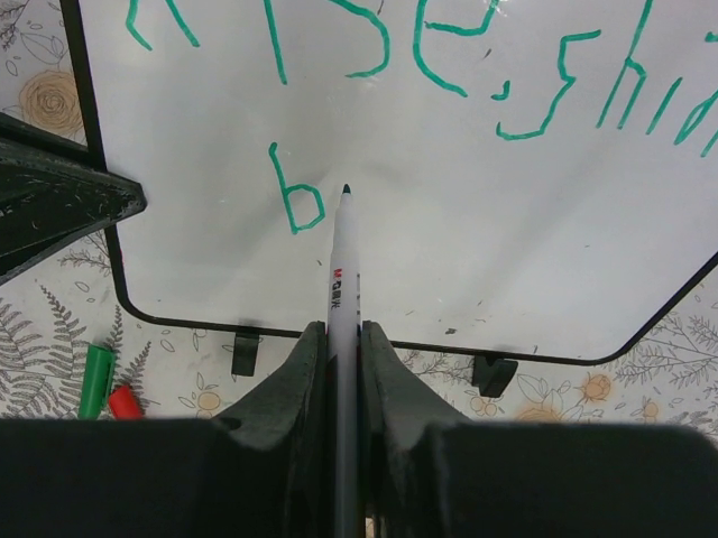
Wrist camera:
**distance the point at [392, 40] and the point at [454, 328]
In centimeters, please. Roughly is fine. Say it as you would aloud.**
seventeen centimetres

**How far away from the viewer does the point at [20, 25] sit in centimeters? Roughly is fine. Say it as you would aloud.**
twenty-eight centimetres

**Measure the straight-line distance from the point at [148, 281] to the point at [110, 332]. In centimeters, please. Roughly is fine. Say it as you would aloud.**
six centimetres

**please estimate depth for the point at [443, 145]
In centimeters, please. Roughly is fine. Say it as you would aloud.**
nineteen centimetres

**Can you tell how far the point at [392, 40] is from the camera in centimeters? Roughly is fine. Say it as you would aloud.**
sixteen centimetres

